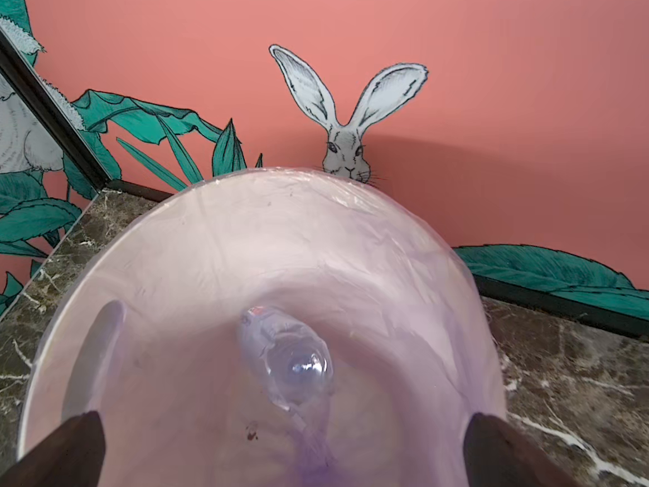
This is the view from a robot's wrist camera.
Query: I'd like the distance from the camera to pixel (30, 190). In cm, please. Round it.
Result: The camera is 62 cm from pixel (30, 190).
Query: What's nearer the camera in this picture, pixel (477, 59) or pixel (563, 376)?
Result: Pixel (477, 59) is closer.
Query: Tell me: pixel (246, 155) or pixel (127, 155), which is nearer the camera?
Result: Pretty sure it's pixel (246, 155).
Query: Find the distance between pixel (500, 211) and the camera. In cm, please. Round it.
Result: About 48 cm from the camera.
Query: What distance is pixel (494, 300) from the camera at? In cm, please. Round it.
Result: Depth: 54 cm.
